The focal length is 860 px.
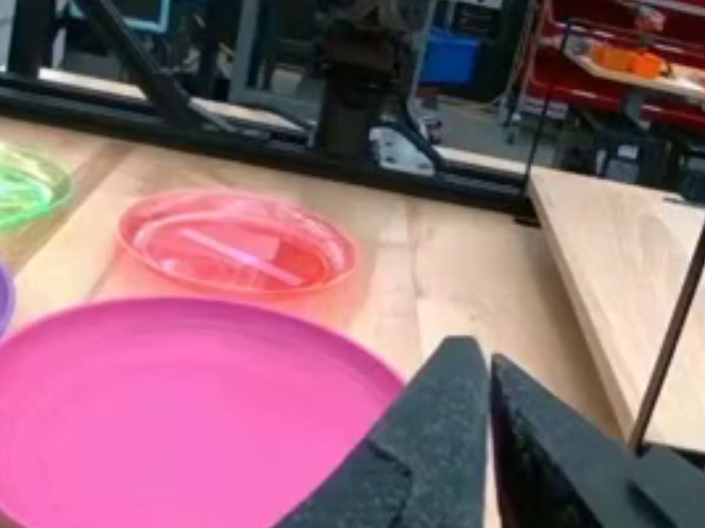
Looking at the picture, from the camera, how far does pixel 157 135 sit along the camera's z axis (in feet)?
2.393

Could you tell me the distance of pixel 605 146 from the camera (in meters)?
2.855

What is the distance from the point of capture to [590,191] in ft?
2.269

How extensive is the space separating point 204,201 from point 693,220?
1.270 ft

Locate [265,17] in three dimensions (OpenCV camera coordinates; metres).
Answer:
(-0.282, -0.810, 2.770)

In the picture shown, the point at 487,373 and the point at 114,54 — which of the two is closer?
the point at 487,373

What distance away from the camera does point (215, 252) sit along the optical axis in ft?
1.839

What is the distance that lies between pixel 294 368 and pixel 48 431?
122 mm

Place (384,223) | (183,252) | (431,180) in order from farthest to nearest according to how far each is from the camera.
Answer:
1. (431,180)
2. (384,223)
3. (183,252)

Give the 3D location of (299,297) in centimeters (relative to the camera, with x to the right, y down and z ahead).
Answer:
(-3.2, 2.0, 52.8)

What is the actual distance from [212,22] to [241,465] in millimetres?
2455

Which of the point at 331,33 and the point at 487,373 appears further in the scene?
the point at 331,33

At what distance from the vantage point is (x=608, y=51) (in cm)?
299.4

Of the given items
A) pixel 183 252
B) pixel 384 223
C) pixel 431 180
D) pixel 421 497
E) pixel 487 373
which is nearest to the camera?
pixel 421 497

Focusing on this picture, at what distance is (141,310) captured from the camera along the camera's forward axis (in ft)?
1.417

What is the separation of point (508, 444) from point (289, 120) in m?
0.748

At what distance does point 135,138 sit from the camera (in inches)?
28.70

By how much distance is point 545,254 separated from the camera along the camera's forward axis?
67.2 cm

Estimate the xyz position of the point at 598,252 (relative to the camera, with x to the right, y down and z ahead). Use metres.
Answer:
(0.166, -0.008, 0.570)

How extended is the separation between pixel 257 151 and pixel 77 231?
0.217m

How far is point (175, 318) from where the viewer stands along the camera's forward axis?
44.0 cm

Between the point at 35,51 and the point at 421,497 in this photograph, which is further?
the point at 35,51

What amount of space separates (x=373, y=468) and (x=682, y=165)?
301.5 centimetres
